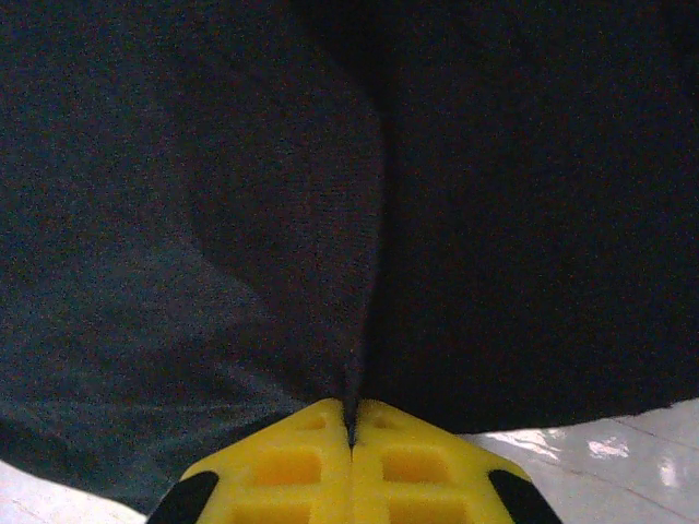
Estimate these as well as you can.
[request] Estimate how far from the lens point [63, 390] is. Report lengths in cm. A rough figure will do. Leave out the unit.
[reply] 17
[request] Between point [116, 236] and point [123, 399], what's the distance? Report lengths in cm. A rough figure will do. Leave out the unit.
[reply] 6
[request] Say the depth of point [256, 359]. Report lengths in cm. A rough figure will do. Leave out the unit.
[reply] 12
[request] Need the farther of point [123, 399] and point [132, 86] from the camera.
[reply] point [123, 399]
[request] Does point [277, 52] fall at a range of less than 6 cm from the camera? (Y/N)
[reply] N
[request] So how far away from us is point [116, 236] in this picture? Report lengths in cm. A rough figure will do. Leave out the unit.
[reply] 13
